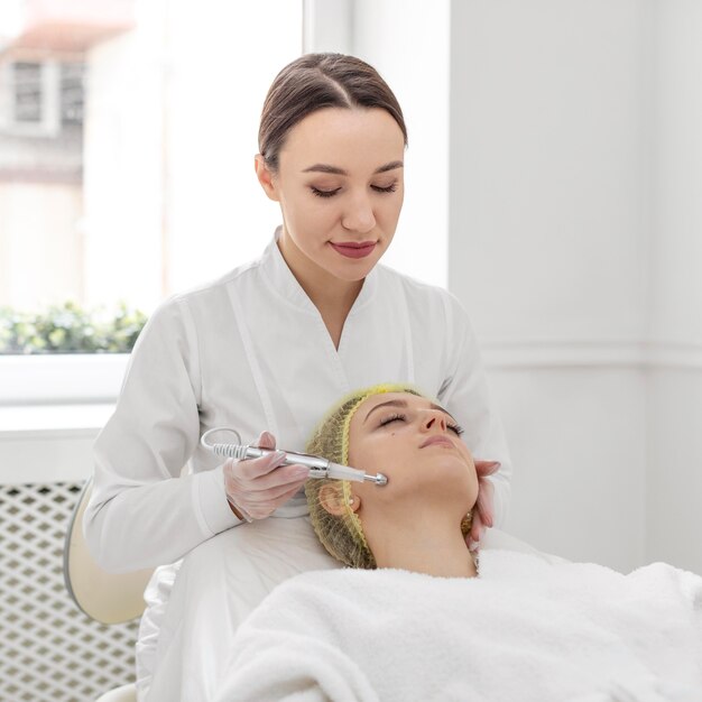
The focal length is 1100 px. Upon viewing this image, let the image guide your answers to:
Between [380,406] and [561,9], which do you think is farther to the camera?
[561,9]

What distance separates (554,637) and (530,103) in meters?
1.31

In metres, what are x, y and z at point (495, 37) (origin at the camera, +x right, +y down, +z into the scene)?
(0.29, -0.63, 2.21)

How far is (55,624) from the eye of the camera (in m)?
2.37

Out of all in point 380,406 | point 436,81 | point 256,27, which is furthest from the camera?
point 256,27

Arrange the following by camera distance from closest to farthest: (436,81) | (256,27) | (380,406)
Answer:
(380,406) → (436,81) → (256,27)

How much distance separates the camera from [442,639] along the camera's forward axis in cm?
124

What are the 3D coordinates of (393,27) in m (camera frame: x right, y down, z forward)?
(0.09, -0.71, 2.41)

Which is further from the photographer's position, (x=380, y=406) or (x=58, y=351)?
(x=58, y=351)

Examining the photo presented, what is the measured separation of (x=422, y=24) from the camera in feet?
7.50

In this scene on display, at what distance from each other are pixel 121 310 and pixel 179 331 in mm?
1129

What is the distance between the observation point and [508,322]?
229 cm

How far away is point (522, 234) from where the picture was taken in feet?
7.49

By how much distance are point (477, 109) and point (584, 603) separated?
1178 mm

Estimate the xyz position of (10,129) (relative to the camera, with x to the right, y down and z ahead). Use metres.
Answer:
(-0.79, -0.52, 2.56)

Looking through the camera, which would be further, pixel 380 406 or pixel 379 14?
pixel 379 14

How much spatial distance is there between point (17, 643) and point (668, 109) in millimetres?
1778

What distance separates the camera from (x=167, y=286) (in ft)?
8.80

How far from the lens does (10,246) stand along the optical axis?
101 inches

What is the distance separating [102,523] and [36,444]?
2.62 feet

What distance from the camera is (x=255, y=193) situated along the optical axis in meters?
2.70

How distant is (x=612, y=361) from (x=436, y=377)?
2.62 ft

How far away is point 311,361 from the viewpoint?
1621 millimetres
